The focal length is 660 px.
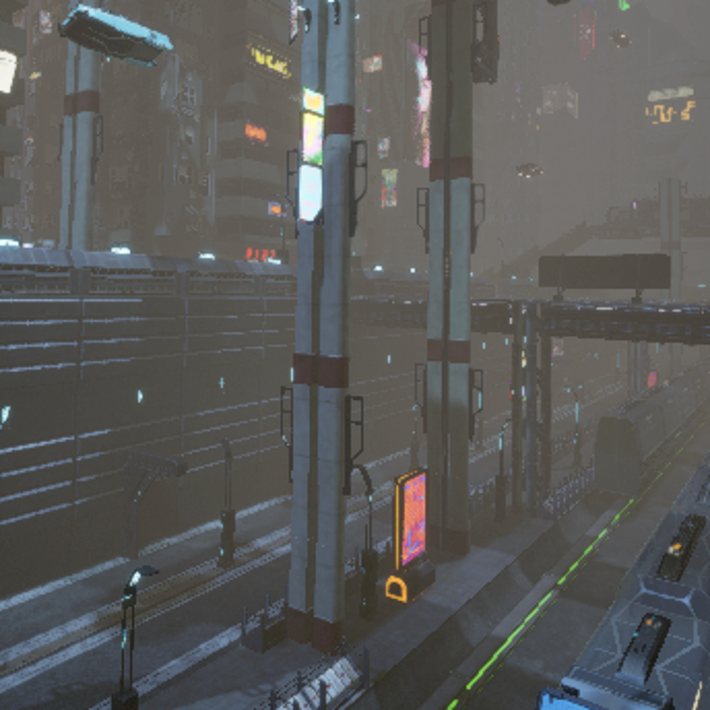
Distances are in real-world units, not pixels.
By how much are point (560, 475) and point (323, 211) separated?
32.1 meters

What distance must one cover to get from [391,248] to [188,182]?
3131 cm

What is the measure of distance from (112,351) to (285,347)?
12.5 meters

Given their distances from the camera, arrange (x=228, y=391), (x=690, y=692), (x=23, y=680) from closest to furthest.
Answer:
(x=690, y=692)
(x=23, y=680)
(x=228, y=391)

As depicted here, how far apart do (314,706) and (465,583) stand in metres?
11.3

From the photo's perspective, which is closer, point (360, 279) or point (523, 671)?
point (523, 671)

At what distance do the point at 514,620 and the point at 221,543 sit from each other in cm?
1277

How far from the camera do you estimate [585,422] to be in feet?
221

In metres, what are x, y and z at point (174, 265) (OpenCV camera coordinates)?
(-9.53, -4.87, 34.06)

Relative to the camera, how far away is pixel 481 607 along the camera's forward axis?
29.6 m

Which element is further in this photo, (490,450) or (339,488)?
(490,450)

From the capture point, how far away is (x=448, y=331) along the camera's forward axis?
108 ft

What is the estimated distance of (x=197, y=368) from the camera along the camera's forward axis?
35.0m

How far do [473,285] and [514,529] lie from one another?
31.7m

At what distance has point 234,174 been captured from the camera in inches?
1965

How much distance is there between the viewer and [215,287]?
36178 mm

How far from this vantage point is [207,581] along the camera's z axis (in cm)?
3010

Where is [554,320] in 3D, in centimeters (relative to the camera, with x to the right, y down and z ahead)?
(1097, -216, 3715)

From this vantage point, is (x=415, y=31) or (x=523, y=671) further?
(x=415, y=31)

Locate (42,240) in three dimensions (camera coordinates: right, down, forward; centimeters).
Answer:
(-2609, -973, 5327)

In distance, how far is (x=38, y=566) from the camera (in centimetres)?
2892

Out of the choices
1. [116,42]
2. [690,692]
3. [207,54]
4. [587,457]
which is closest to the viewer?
[690,692]

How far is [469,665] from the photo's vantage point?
25.1 m
